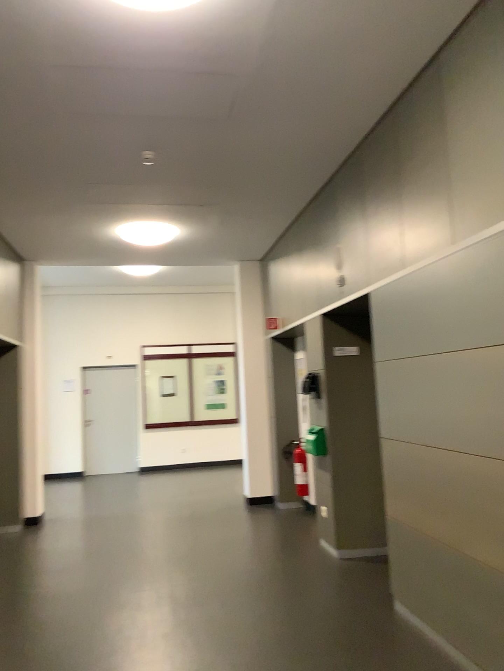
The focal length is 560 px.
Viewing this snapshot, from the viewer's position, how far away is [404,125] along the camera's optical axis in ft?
10.5

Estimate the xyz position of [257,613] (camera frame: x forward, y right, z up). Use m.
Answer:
(3.57, 0.03, -1.78)

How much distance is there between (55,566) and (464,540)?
3428 mm

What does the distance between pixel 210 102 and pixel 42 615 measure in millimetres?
3418

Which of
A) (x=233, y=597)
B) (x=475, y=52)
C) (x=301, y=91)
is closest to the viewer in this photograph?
(x=475, y=52)

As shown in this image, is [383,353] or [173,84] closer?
[173,84]

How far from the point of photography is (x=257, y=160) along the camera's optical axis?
13.3 feet

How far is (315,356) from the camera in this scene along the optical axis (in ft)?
16.1

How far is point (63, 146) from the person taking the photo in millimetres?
3682

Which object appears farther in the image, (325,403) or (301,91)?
(325,403)

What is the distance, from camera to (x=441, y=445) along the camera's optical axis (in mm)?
2898

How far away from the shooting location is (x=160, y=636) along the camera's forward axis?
331 cm

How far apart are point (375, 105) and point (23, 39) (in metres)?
1.95

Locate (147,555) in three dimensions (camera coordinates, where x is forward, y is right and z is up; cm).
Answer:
(481, -91, -191)

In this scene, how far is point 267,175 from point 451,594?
3.10 m

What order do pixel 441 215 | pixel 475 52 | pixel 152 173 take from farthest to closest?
pixel 152 173
pixel 441 215
pixel 475 52

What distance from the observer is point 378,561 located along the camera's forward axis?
447 cm

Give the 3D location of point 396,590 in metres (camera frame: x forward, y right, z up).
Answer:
(3.49, 0.89, -1.60)

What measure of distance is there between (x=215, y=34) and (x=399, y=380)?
84.0 inches

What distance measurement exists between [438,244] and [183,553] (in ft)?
11.2

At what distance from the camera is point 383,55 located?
2.87 m

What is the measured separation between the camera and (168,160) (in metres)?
3.96
